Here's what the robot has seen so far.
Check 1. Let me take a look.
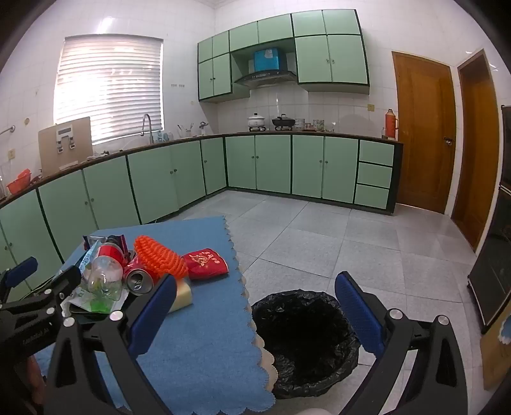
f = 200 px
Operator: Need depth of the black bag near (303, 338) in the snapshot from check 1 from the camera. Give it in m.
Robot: 0.605
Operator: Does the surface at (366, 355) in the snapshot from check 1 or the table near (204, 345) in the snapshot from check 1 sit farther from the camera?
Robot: surface at (366, 355) in the snapshot from check 1
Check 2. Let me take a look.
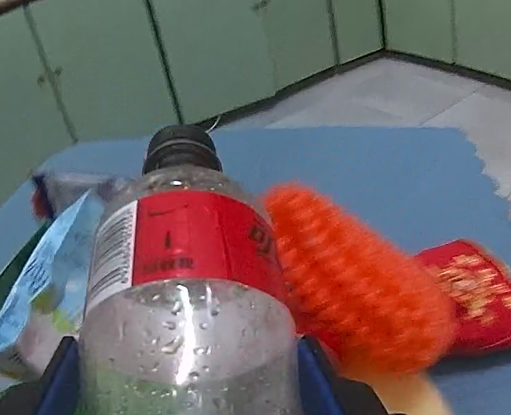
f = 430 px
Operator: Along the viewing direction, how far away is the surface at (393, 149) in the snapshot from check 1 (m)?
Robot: 1.494
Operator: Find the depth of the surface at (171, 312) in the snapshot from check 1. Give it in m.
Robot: 0.301
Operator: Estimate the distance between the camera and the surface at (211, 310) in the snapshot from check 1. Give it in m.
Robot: 0.310
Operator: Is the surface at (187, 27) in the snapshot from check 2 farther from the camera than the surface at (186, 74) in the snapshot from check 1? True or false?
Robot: false
